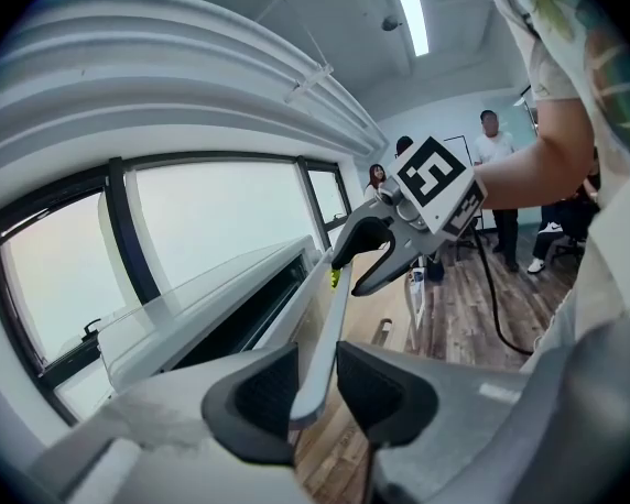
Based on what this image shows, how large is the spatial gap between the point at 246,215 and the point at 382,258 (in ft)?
4.336

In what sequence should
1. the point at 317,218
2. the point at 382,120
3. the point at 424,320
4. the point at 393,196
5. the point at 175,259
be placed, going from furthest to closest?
1. the point at 382,120
2. the point at 317,218
3. the point at 424,320
4. the point at 175,259
5. the point at 393,196

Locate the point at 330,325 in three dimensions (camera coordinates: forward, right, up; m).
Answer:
(0.129, 0.013, -0.060)

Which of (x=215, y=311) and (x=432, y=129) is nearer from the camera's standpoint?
(x=215, y=311)

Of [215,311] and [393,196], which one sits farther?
[393,196]

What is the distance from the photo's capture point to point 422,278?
1.093m

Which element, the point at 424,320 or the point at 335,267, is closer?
the point at 335,267

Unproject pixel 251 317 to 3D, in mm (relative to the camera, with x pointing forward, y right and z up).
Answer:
(231, -96, -99)

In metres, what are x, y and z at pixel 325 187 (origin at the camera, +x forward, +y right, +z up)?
(2.227, 0.147, 0.896)

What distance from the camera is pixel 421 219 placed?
0.152 m

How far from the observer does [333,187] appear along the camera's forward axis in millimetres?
2384

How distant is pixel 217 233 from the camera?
43.29 inches

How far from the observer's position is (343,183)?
8.243ft

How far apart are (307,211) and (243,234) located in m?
0.888

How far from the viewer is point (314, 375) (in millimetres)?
97

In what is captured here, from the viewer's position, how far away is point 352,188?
2.483 meters

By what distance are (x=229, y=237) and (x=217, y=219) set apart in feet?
0.524

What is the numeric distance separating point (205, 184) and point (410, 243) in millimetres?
1345

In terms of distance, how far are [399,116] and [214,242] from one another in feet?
11.213

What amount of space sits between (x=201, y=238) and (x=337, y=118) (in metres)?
1.757

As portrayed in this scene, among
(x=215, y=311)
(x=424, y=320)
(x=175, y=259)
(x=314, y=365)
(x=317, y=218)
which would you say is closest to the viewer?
(x=314, y=365)

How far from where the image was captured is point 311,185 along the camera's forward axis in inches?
74.53

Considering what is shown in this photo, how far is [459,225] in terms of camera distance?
132mm
